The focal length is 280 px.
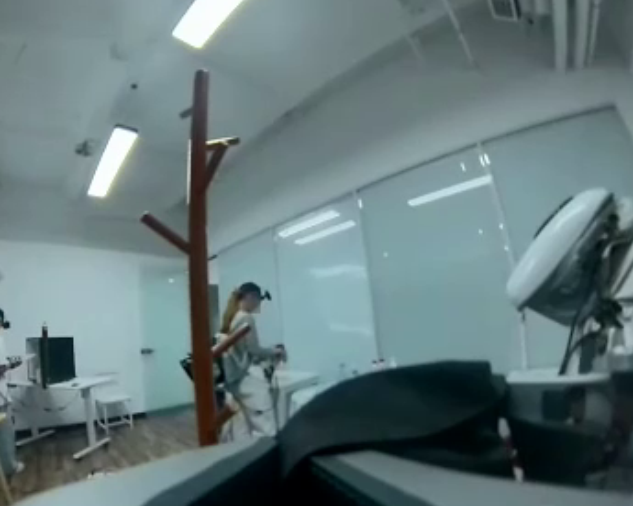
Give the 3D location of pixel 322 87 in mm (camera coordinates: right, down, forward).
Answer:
(102, -1904, 3057)

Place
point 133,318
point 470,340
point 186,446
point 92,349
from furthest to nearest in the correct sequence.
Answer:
point 133,318
point 92,349
point 186,446
point 470,340

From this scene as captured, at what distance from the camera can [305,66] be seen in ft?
8.370

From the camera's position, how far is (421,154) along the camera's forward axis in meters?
2.479

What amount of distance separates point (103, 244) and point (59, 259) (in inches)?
28.50

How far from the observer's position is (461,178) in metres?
2.241

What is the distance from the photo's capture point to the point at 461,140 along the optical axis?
228.3cm

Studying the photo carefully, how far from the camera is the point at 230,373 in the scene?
194.6cm

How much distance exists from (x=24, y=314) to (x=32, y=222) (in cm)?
134.2

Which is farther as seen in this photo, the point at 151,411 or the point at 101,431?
the point at 151,411

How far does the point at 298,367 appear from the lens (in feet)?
9.250

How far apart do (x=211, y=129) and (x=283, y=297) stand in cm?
218.6

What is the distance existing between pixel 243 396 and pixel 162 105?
297.0 cm

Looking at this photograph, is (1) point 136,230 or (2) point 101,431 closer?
(2) point 101,431

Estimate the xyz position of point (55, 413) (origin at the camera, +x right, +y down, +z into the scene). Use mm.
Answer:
(-3396, 1990, 2260)

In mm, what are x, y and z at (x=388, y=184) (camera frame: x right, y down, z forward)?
(670, -649, 2626)

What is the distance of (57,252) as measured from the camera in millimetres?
3001

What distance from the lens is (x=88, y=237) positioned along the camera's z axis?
135.56 inches

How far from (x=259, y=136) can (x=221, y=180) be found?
44.10 inches

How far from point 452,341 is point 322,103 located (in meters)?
2.936

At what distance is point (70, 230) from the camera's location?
127.35 inches

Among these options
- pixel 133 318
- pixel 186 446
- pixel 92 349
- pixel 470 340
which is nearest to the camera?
pixel 470 340

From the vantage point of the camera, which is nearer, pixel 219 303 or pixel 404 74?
pixel 404 74
